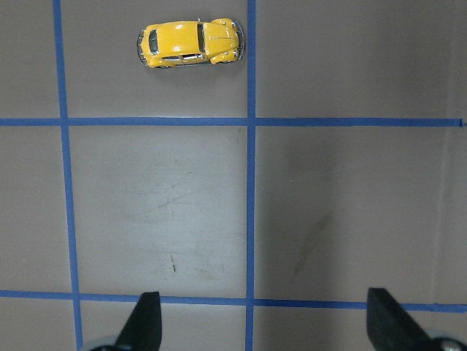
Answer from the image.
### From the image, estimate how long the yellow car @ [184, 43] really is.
13.0 centimetres.

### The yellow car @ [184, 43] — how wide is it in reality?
4.7 centimetres.

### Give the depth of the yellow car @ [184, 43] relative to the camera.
37.9 centimetres.

